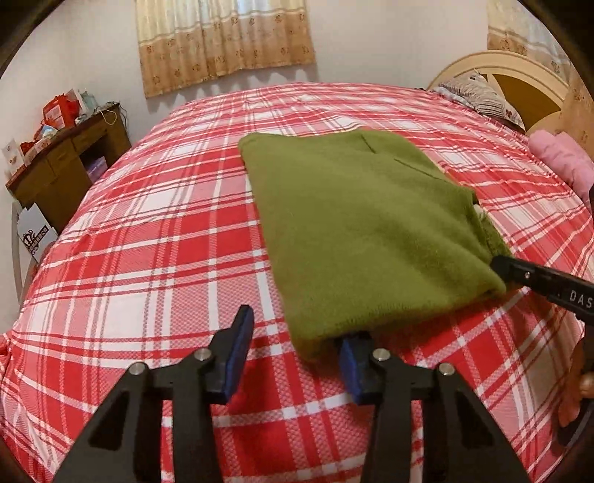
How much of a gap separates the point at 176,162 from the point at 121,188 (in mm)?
110

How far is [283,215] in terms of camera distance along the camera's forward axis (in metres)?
0.153

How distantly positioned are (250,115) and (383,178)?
496 mm

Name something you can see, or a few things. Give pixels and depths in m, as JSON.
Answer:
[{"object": "red plaid bed", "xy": [149, 260], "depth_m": 0.185}, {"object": "folded olive-green knitted sweater", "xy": [356, 223], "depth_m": 0.128}]

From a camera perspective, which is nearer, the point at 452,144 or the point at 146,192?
the point at 146,192

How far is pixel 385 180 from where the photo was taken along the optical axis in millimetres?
168

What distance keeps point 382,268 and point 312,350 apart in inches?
2.09

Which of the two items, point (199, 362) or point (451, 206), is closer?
point (199, 362)

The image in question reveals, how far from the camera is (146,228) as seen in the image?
0.217 m

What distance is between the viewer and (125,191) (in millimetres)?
291

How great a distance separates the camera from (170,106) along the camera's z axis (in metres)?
1.565

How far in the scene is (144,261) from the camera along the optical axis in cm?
18.4

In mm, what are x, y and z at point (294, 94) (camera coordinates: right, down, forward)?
(19, -582, 688)

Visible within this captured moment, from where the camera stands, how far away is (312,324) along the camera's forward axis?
0.096m

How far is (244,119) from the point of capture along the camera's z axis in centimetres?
49.6

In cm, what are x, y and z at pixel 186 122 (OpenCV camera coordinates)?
(-33.0, -41.8, 58.3)

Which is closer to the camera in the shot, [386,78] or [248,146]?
[248,146]

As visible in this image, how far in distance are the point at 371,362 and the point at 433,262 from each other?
0.242 ft
